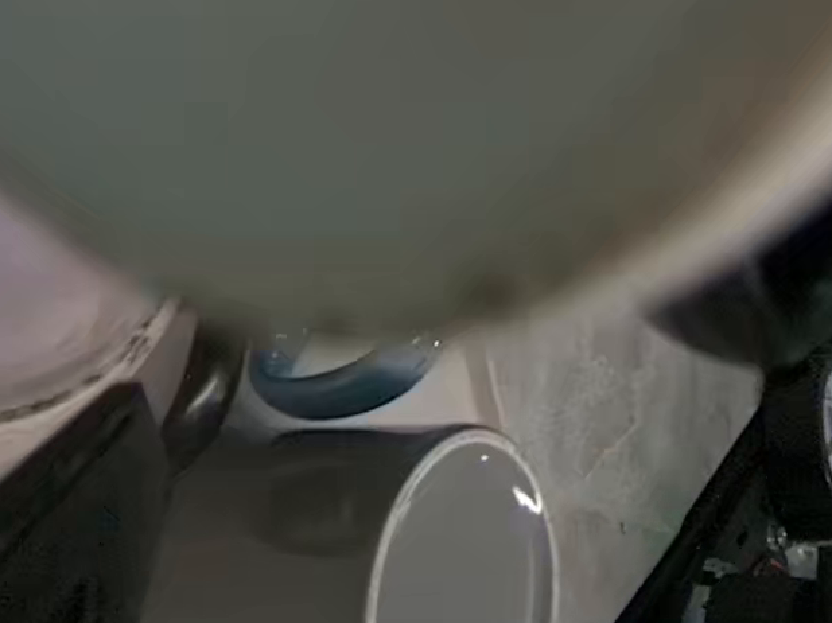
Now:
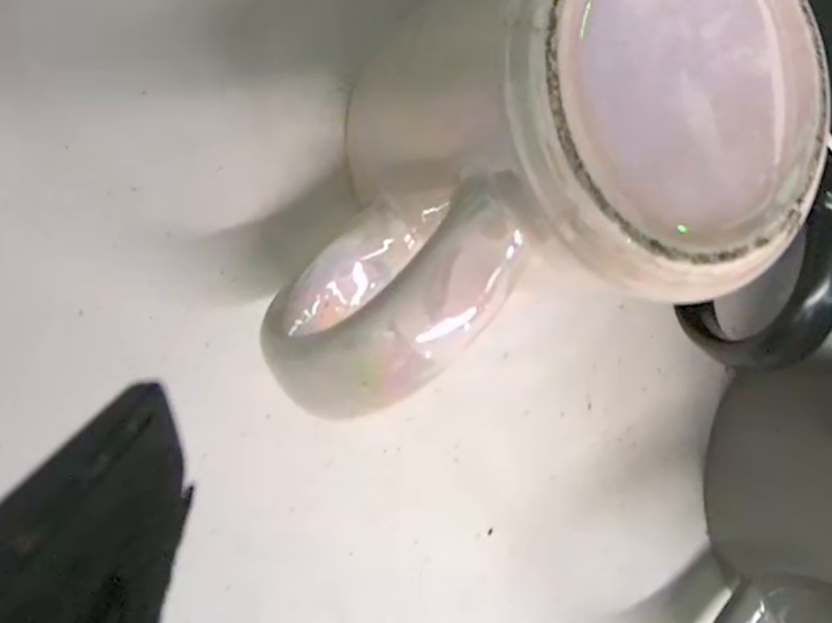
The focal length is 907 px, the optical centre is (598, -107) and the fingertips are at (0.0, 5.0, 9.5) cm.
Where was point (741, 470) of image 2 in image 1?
[175, 569]
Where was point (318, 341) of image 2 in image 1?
out of view
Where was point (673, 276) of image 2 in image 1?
out of view
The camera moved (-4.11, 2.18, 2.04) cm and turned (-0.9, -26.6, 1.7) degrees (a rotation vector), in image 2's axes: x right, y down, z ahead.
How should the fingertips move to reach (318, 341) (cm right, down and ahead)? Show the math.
Same point in image 1: out of view, so can't triangulate
Depth by eye ≈ 18.4 cm
Right of the camera ≈ -5.7 cm
Down from the camera ≈ 8.5 cm
From the fingertips = (right, down, depth) - fingertips = (-5.7, 8.5, 18.4) - (0.0, 5.0, 9.5) = (-5.7, 3.5, 8.9) cm
If I closed now, would that point be between the fingertips? no
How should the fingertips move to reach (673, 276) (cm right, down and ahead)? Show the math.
Same point in image 1: out of view, so can't triangulate
Depth by eye ≈ 18.0 cm
Right of the camera ≈ 1.5 cm
Down from the camera ≈ 7.1 cm
From the fingertips = (right, down, depth) - fingertips = (1.5, 7.1, 18.0) - (0.0, 5.0, 9.5) = (1.5, 2.1, 8.5) cm
If I closed now, would that point be between the fingertips? no
